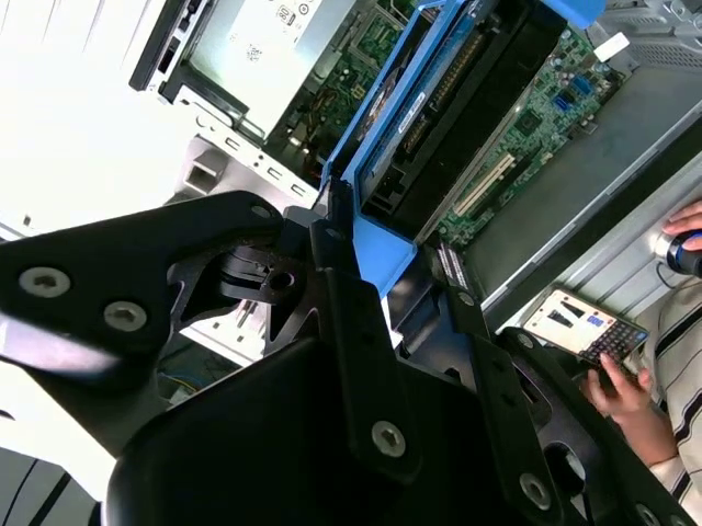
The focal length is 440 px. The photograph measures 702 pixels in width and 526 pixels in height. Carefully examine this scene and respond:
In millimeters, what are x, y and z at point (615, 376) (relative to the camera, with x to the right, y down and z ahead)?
(363, 158, 585)

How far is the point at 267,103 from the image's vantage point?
323 mm

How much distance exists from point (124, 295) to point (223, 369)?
170.7 cm

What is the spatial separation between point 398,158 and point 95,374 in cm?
10.7

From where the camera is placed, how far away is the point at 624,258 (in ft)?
1.771

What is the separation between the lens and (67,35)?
1.483ft

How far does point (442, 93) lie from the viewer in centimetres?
13.4

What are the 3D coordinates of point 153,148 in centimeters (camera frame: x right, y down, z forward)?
(-22.9, -13.1, 50.4)

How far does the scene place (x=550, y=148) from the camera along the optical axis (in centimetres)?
46.3

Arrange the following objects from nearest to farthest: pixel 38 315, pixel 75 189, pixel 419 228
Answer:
pixel 38 315 → pixel 419 228 → pixel 75 189

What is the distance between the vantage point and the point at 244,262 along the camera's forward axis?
10.4cm

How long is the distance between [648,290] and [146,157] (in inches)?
25.65

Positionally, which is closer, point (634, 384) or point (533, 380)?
point (533, 380)

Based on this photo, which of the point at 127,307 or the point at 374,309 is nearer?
the point at 127,307

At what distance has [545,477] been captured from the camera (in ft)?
0.249

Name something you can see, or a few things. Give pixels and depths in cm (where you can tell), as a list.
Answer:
- green motherboard (548, 99): 44.0 cm
- blue carrier (378, 153)

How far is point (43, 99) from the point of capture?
485mm
